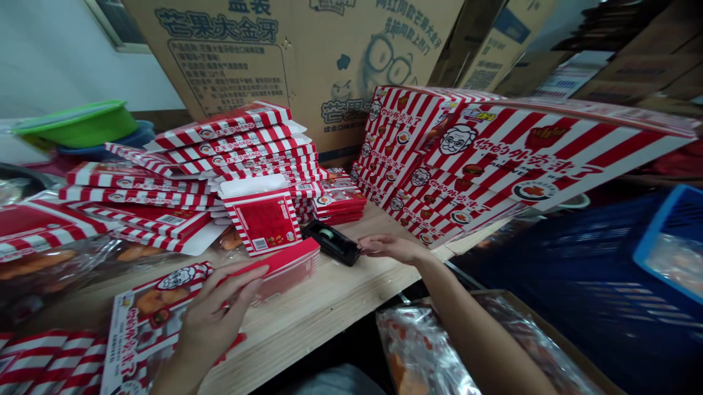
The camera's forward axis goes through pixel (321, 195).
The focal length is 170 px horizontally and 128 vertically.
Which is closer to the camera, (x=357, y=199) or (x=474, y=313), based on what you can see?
(x=474, y=313)

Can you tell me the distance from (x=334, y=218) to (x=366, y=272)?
0.603ft

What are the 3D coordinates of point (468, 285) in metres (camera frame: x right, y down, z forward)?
(0.580, 0.471, 0.685)

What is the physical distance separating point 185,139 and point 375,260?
0.48 m

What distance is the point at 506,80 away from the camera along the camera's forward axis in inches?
81.82

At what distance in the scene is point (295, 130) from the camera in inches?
12.85

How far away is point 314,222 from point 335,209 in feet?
0.22

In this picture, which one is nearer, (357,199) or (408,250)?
(408,250)

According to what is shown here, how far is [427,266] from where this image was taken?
0.921 ft

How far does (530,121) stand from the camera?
21.0cm

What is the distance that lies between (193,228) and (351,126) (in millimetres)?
556

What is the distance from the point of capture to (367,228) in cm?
48.6

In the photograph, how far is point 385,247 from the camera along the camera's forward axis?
32.2 centimetres

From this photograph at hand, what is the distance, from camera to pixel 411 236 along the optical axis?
1.612ft

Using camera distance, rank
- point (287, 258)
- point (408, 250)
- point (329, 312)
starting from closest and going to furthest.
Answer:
point (287, 258) → point (408, 250) → point (329, 312)

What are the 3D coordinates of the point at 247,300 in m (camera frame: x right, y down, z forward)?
(-0.081, 0.151, 0.189)

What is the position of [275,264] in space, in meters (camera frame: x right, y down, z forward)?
(-0.059, 0.114, 0.216)

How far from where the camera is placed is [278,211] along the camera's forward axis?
0.38 meters

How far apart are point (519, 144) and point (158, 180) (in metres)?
0.59

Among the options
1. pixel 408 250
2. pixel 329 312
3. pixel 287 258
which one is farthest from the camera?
pixel 329 312

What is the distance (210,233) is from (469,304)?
0.51 meters

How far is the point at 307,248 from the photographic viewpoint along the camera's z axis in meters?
0.24

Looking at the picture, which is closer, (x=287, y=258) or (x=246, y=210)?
(x=287, y=258)
